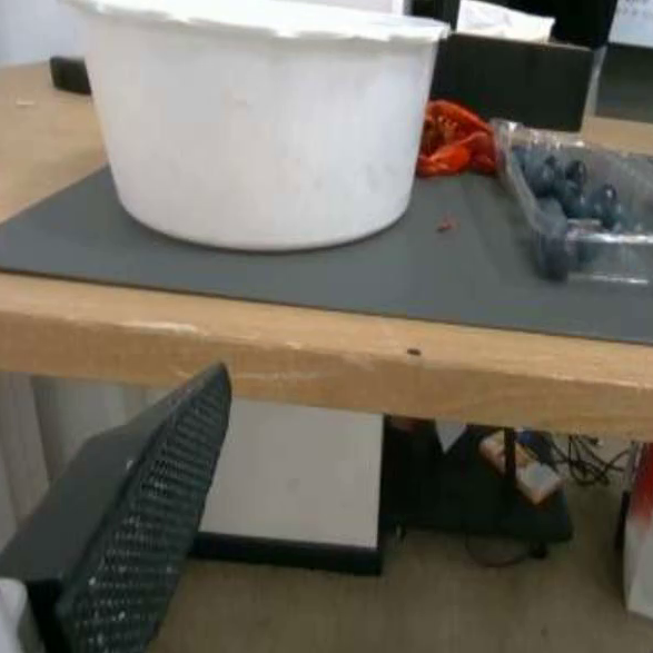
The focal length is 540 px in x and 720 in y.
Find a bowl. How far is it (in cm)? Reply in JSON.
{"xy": [251, 115], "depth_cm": 25.5}
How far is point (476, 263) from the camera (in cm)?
31.4
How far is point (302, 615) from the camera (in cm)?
105.4
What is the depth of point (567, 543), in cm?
124.6
